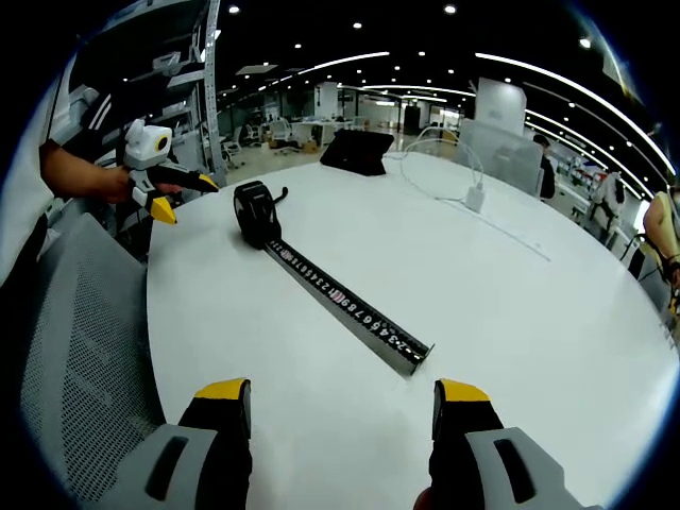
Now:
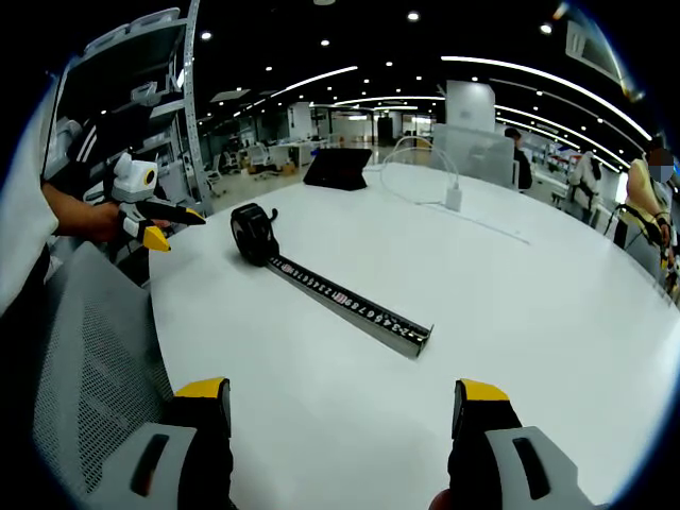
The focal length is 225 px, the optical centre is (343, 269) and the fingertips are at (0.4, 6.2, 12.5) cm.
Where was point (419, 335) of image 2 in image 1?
[417, 352]
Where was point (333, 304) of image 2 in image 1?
[328, 302]
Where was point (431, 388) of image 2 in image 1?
[421, 413]
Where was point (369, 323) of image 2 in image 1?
[364, 330]
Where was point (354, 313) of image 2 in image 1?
[349, 317]
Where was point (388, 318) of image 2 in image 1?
[386, 327]
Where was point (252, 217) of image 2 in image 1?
[254, 196]
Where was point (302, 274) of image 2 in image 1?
[301, 263]
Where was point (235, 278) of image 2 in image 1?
[232, 259]
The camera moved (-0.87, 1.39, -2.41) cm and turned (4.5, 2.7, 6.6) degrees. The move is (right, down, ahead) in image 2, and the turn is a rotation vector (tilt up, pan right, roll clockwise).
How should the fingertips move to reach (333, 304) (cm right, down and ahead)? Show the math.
Same point in image 1: (328, 302)
Lens distortion: small
Corrected for the turn = (328, 302) rotated by (-4.5, -2.7, -6.6) degrees = (322, 323)
Parallax in y = 323 - 304 = 19 px
Pixels from centre = 323 - 269 = 54 px
Depth = (focal length · move down - pixels from centre · move ahead) / parallax = (225 · 1.39 - 54 · (-2.41)) / 19 = (312.75 - (-130.14)) / 19 = 442.89 / 19 = 23.3 cm
Right of the camera = (x - centre x) · depth / focal length = (333 - 343) · 23.3 / 225 = -1.0 cm
Down from the camera = (y - centre y) · depth / focal length = (304 - 269) · 23.3 / 225 = 3.6 cm
From the fingertips = (right, down, depth) - fingertips = (-1.0, 3.6, 23.3) - (0.4, 6.2, 12.5) = (-1.4, -2.6, 10.8) cm
Between the fingers? no
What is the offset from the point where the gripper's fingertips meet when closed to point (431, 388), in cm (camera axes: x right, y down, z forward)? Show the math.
Same point in image 1: (421, 413)
Lens distortion: too large to triangulate
Estimated depth ≈ 15.9 cm
Right of the camera ≈ 7.4 cm
Down from the camera ≈ 9.9 cm
From the fingertips = (right, down, depth) - fingertips = (7.4, 9.9, 15.9) - (0.4, 6.2, 12.5) = (7.0, 3.7, 3.4) cm
Between the fingers? no
